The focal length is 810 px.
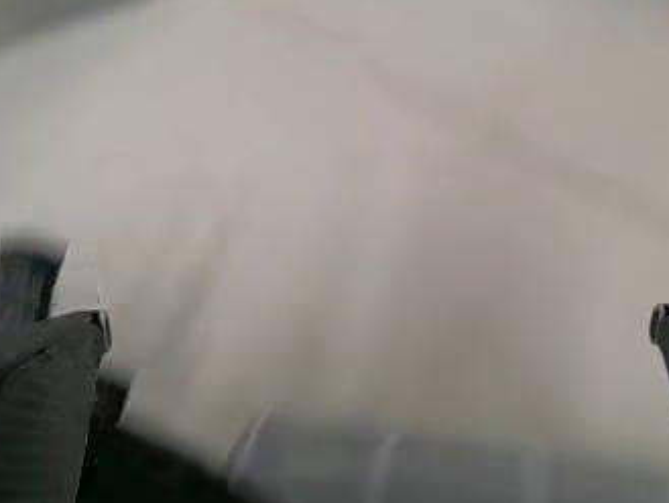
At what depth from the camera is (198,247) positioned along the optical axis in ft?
1.358

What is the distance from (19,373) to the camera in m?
0.077

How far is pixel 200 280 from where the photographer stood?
0.394m

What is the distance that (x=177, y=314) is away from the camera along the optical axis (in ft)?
1.233

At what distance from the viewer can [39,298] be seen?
0.176 metres
